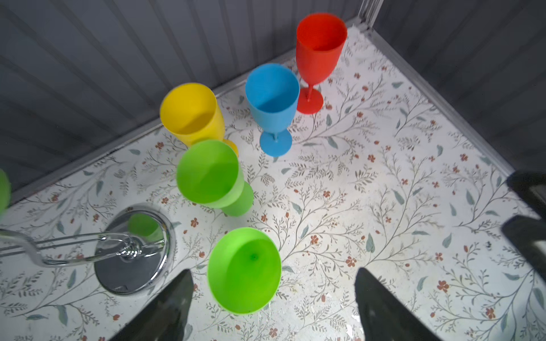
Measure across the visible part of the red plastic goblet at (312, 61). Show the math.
Actual span: about 7.0 cm
Edge pixels: (296, 56), (333, 69)
Span in the image = sqrt((333 - 296)^2 + (69 - 56)^2) = 39 px
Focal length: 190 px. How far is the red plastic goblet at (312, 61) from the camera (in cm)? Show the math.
Distance from the camera = focal length * actual span / span in the image = 190 * 7.0 / 39 = 34.1 cm
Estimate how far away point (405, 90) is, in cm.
47.3
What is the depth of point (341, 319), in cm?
33.4
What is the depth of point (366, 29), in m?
0.569
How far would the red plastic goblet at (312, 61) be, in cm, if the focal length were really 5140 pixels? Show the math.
Distance from the camera = focal length * actual span / span in the image = 5140 * 7.0 / 39 = 922.6 cm
